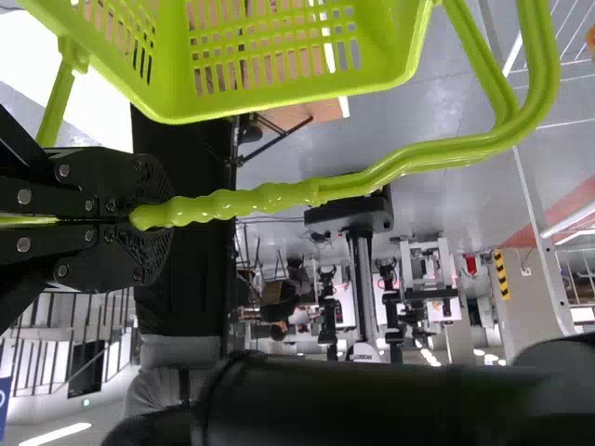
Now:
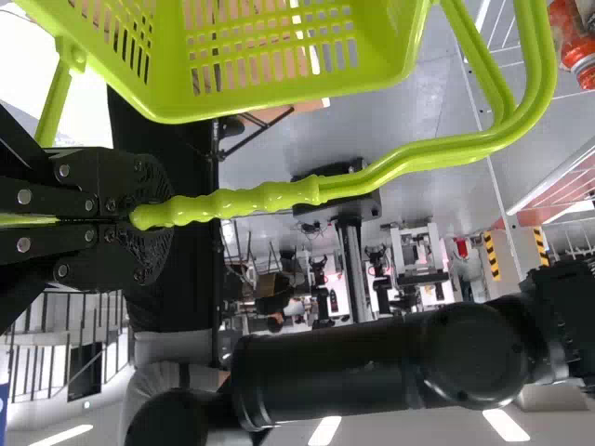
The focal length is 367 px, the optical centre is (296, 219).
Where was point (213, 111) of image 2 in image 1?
moved
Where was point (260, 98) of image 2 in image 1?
moved
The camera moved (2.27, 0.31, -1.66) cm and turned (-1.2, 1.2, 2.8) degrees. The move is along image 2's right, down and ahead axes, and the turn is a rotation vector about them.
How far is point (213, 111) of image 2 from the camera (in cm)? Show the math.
Same point in image 1: it moved, so can't triangulate
Estimated depth ~ 34.2 cm
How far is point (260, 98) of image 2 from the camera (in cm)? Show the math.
Same point in image 1: it moved, so can't triangulate
Estimated depth ~ 34.1 cm
